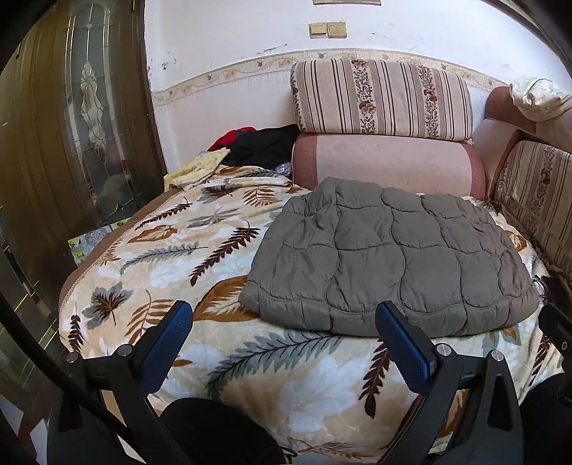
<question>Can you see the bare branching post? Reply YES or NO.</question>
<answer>NO</answer>
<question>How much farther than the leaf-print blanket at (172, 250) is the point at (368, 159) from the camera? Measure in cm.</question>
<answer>19.9 centimeters</answer>
